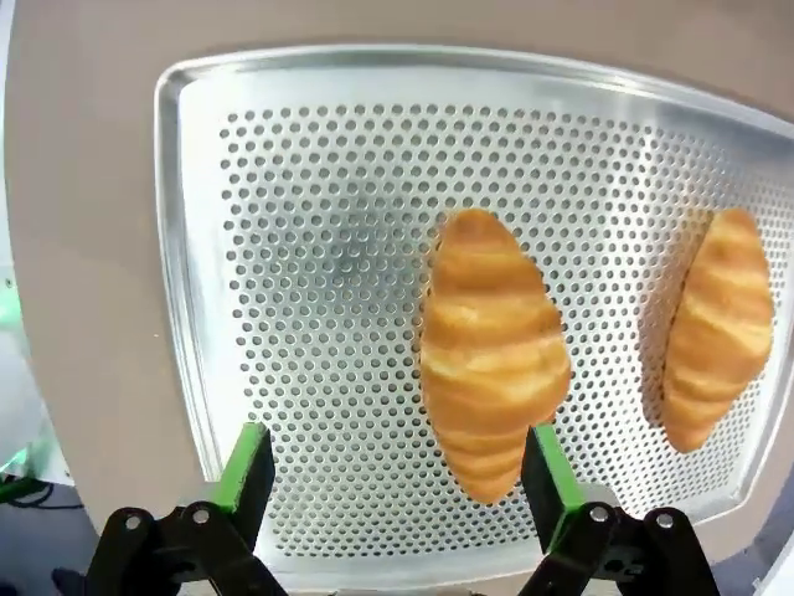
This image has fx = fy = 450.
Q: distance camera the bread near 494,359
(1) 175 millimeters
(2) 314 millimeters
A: 1
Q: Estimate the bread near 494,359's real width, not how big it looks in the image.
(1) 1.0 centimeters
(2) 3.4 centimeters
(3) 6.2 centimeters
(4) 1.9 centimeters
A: 3
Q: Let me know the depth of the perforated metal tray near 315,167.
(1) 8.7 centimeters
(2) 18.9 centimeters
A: 2
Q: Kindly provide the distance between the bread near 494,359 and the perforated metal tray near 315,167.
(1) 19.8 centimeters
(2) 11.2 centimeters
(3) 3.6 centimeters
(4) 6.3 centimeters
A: 2
